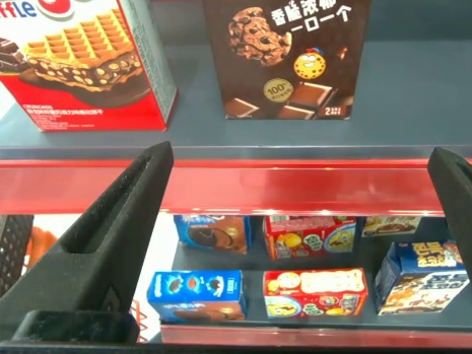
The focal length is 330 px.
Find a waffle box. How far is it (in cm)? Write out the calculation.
Pixel: (286, 32)
Edges: (213, 54), (360, 54)
Size in pixels = 360 − 213 = 147 px
Real size ≈ 8.7 cm
Depth = focal length × real size / size in pixels = 330 × 8.7 / 147 = 19.5 cm
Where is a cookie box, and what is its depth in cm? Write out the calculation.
Pixel: (305, 293)
Edges: (264, 294), (367, 291)
Size in pixels = √((367 − 264)² + (294 − 291)²) = 103 px
Real size ≈ 14.8 cm
Depth = focal length × real size / size in pixels = 330 × 14.8 / 103 = 47.4 cm
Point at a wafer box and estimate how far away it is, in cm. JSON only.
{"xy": [421, 278], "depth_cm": 43.6}
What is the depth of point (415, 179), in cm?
21.3
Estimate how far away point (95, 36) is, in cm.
18.2
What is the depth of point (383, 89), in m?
0.252
